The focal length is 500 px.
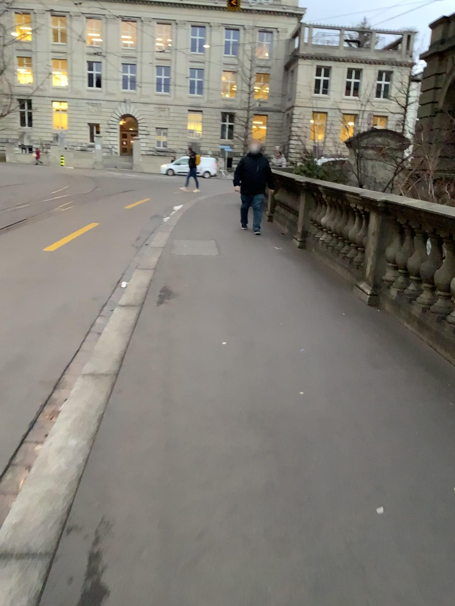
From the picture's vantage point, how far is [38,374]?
3.48 m

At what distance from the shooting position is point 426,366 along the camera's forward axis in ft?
11.6

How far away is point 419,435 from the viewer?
2.67m

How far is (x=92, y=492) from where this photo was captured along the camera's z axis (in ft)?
7.17

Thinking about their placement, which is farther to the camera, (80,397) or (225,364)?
(225,364)

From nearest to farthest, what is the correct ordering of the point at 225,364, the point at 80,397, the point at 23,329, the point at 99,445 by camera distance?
the point at 99,445, the point at 80,397, the point at 225,364, the point at 23,329

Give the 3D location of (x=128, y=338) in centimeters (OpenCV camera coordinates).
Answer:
(-78, 33, 396)

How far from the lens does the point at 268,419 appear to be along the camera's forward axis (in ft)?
9.19

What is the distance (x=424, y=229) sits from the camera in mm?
4188

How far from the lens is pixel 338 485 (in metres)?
2.26

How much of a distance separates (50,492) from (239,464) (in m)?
0.86

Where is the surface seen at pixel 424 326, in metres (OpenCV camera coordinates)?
(1.57, 0.24, 3.98)

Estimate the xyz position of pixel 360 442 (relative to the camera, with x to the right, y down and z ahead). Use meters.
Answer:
(0.69, 0.76, 2.59)

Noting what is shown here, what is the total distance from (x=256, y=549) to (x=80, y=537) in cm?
68

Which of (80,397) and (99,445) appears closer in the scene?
(99,445)

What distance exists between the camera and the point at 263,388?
315cm

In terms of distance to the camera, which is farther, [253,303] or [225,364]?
[253,303]

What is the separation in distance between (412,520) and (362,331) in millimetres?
2260

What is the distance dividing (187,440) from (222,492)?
45 cm

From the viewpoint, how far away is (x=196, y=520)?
6.63 ft

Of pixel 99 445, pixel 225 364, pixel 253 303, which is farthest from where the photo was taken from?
pixel 253 303

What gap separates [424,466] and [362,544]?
2.18 ft

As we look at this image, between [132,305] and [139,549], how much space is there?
311 cm
